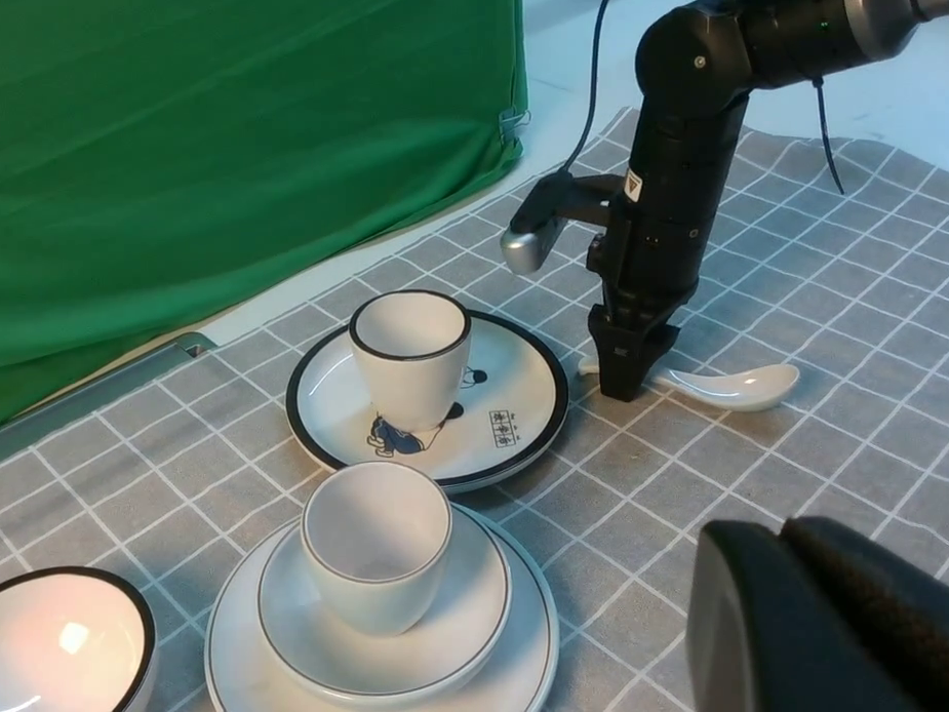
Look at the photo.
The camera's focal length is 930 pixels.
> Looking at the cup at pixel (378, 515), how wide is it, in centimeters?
Maybe 6.9 cm.
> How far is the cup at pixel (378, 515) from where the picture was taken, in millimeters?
Roughly 468 mm.
